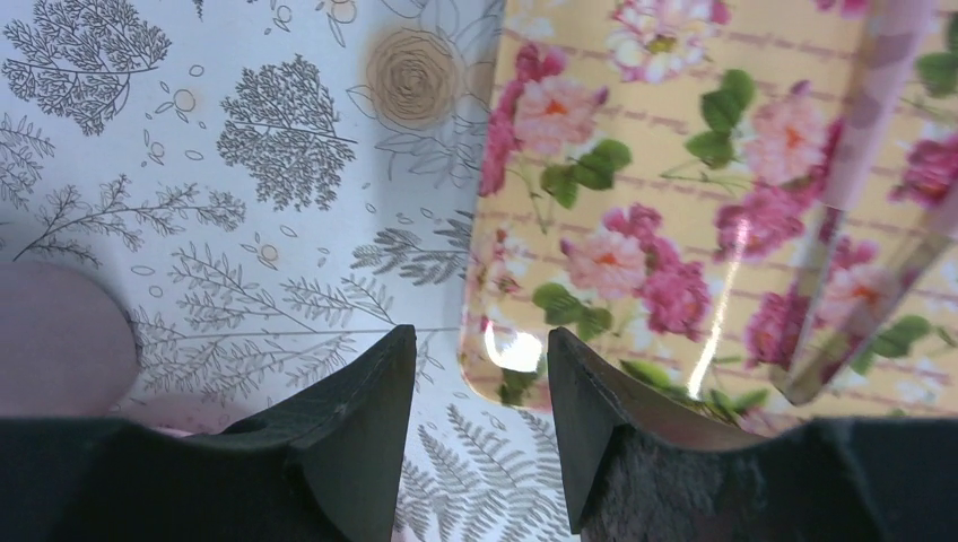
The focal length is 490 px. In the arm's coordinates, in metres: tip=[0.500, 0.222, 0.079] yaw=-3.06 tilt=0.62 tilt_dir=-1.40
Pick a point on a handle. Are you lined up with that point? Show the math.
Handle: pixel (889, 45)
Going straight down, the gripper lands at: (493, 278)
Offset right in the picture ≈ 0.142 m
Offset up in the picture ≈ 0.090 m
Picture right, in the arm's axes = (cos(yaw), sin(yaw)) = (cos(-3.06), sin(-3.06)) = (-0.997, -0.082)
Picture up, in the arm's axes = (-sin(yaw), cos(yaw)) = (0.082, -0.997)
Move = offset right × picture right + offset up × picture up = 0.142 × (-0.997, -0.082) + 0.090 × (0.082, -0.997) = (-0.134, -0.101) m
New position = tip + move = (0.500, 0.222) + (-0.134, -0.101) = (0.366, 0.121) m
Length of the move = √((-0.134)² + (-0.101)²) = 0.168 m
Lined up (within 0.02 m)? 0.168 ≥ 0.02, so no
